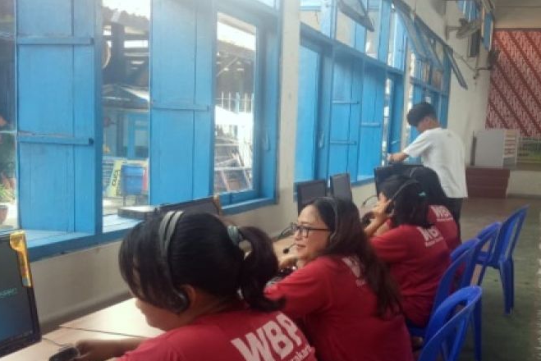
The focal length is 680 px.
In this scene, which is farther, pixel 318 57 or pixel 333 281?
pixel 318 57

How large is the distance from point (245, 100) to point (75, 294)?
2110 millimetres

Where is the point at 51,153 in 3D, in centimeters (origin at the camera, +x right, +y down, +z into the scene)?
(-88, -11, 286)

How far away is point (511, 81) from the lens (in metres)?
14.8

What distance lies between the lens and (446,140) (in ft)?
17.3

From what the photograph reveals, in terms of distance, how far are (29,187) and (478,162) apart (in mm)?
11385

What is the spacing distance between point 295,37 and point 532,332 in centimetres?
243

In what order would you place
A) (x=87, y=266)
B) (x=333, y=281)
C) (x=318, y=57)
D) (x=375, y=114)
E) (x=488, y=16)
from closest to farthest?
(x=333, y=281) < (x=87, y=266) < (x=318, y=57) < (x=375, y=114) < (x=488, y=16)

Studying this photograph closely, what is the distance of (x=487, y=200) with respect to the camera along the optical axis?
11.7 metres

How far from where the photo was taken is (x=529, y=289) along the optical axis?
520 centimetres

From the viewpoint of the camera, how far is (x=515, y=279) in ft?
18.0

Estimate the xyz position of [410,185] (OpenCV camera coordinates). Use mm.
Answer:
(593, 19, 2862)

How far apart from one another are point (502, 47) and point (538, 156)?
252 centimetres

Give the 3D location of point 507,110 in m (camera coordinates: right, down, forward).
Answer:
(5.24, -1.55, 14.96)

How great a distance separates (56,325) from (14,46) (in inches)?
44.3

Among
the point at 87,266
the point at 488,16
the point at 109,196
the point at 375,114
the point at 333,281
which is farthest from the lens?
the point at 488,16

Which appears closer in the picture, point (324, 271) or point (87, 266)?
point (324, 271)

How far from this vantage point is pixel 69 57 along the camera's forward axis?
9.11ft

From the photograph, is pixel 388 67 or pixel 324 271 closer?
pixel 324 271

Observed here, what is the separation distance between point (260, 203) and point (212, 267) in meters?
3.12

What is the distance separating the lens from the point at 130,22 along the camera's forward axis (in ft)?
11.4

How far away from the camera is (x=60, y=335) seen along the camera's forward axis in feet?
6.66

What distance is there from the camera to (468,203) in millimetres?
10911
